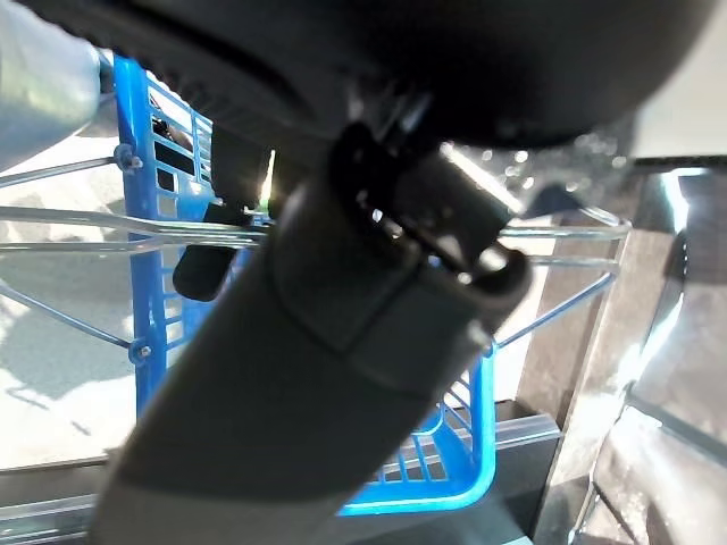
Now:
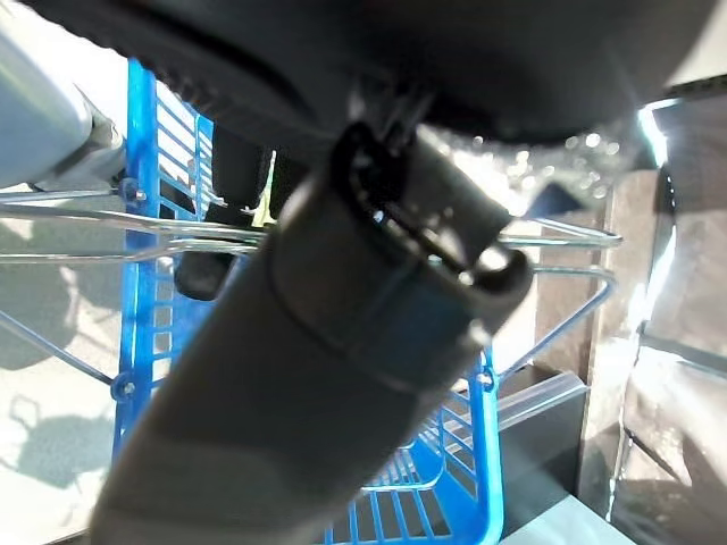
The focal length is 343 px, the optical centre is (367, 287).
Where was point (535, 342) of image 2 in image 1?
[521, 380]
